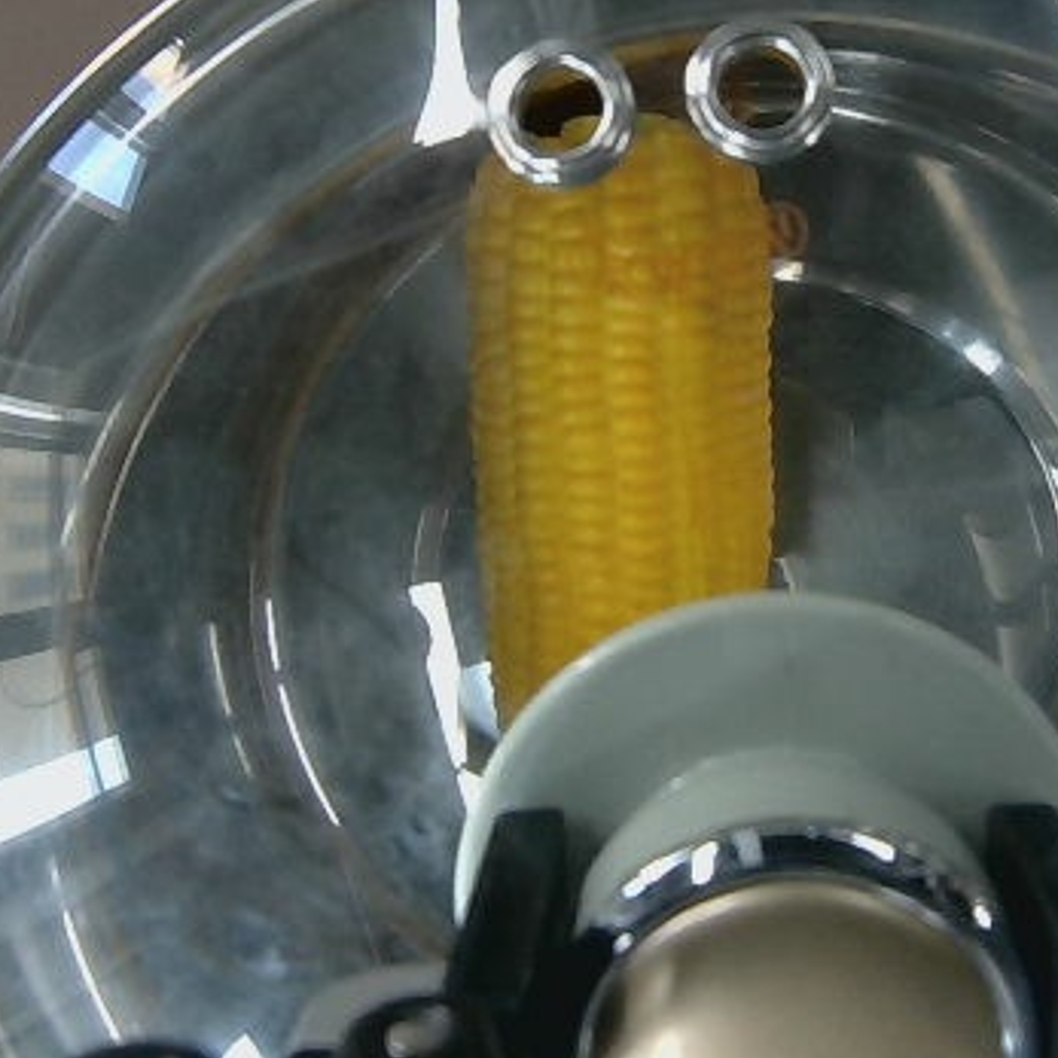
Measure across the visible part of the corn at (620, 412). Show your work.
True size ≈ 4.8 cm
Endpoints: (473, 417), (768, 408)
Size in pixels = √((768 − 473)² + (417 − 408)²) = 295 px
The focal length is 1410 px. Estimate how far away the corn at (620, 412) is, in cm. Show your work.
Depth = focal length × true size ÷ size in pixels = 1410 × 4.8 ÷ 295 = 22.9 cm
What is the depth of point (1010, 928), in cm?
13.2
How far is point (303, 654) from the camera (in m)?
0.256
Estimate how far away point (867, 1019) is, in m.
0.121
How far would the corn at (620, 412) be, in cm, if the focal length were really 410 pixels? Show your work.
Depth = focal length × true size ÷ size in pixels = 410 × 4.8 ÷ 295 = 6.7 cm
